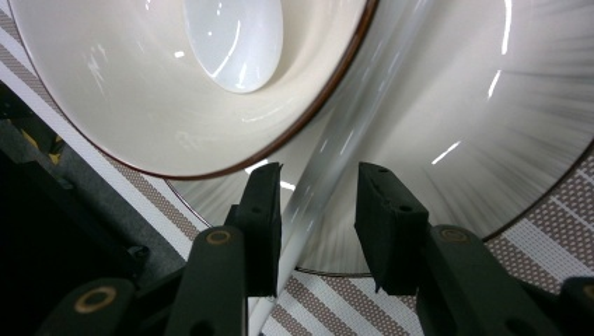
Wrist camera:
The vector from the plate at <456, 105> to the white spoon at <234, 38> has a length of 8.9 cm.
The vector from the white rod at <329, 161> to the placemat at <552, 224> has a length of 9.3 cm.
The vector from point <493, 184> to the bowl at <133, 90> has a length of 13.5 cm.
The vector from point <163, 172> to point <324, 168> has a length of 6.1 cm.
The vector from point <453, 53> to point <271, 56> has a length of 6.8 cm.
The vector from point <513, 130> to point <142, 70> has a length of 13.9 cm.
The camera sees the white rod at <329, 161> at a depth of 12.0 cm.
